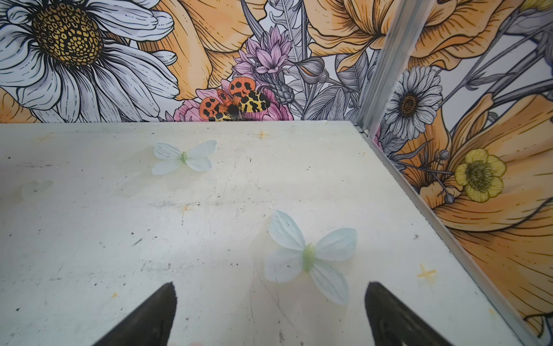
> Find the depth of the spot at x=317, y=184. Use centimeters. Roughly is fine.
29 centimeters
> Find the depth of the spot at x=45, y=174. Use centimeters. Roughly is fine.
28 centimeters
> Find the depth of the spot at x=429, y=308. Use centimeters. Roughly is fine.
18 centimeters
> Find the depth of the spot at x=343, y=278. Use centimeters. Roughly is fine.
20 centimeters
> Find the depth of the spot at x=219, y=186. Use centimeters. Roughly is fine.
27 centimeters
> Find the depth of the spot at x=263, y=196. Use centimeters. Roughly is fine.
27 centimeters
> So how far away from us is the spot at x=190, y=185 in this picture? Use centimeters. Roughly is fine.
27 centimeters
